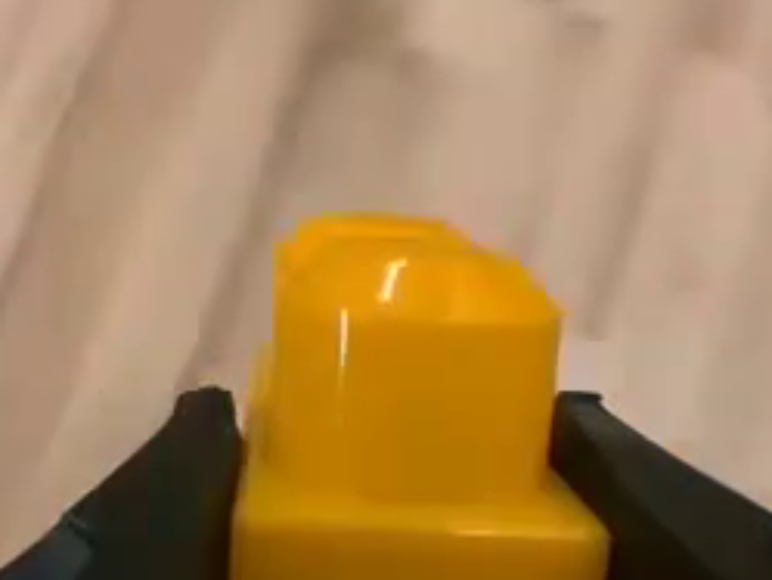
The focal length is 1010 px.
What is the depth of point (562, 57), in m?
0.494
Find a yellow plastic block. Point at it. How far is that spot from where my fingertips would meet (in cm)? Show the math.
Where the fingertips would meet: pixel (399, 440), depth ≈ 11.0 cm
Yellow plastic block: pixel (417, 553), depth ≈ 8.0 cm
Forward = object depth − fingertip depth = 8.0 − 11.0 = -3.0 cm
Right of the fingertips ≈ -0.1 cm
Down from the fingertips ≈ 0.4 cm
Distance = √(forward² + right² + down²) = √((-3.0)² + (-0.1)² + 0.4²) = 3.0 cm
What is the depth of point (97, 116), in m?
0.490
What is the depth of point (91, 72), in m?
0.495
